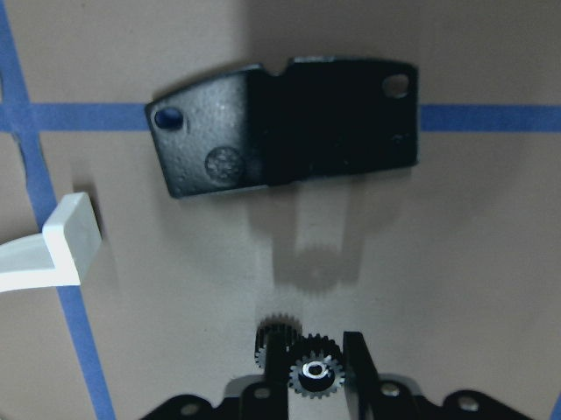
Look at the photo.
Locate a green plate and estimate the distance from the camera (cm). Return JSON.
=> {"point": null, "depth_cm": null}
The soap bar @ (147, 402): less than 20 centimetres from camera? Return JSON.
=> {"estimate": null}
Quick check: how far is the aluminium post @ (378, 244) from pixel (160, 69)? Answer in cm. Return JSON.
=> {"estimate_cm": null}
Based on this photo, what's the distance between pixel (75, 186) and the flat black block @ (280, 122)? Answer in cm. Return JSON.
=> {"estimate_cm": 8.2}
